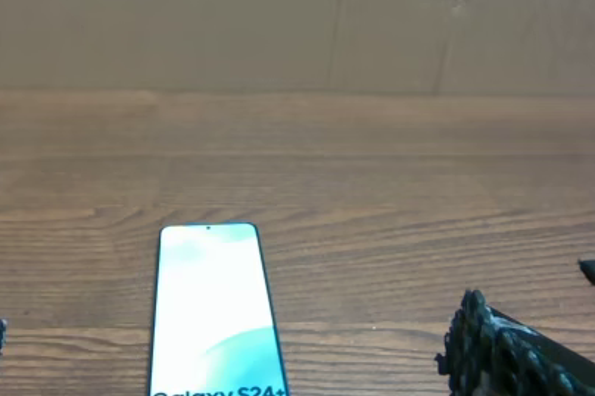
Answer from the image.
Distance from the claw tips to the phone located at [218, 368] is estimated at 18.9 cm.
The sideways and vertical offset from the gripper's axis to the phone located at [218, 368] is 0.6 cm left and 15.0 cm down.
